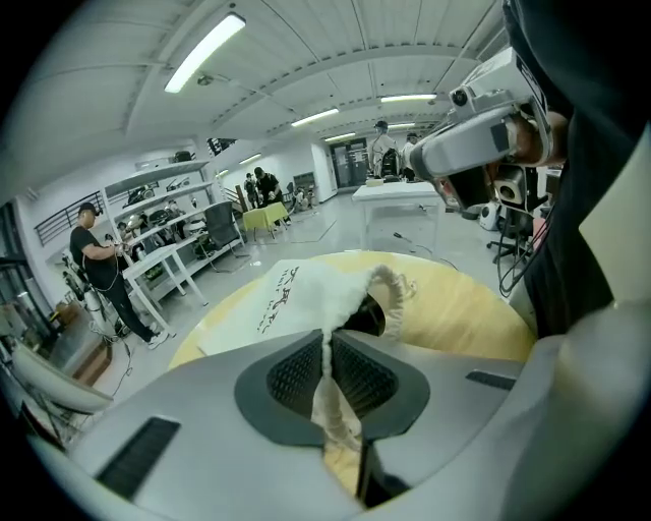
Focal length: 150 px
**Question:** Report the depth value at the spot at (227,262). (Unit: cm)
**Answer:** 256.5 centimeters, roughly.

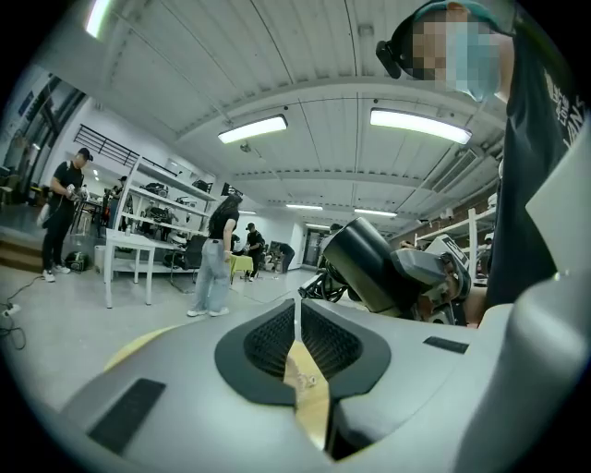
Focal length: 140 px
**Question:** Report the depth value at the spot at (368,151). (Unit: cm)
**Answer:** 212.6 centimeters, roughly.

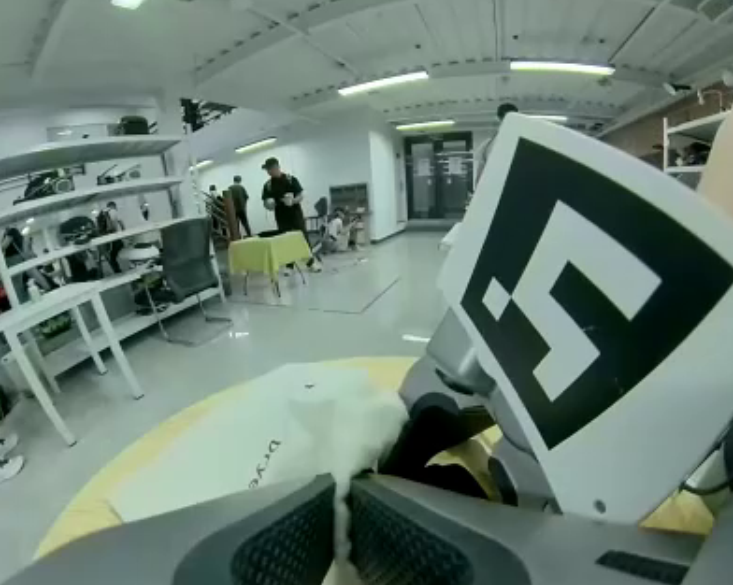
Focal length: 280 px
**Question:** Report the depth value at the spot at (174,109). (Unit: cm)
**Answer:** 282.9 centimeters, roughly.

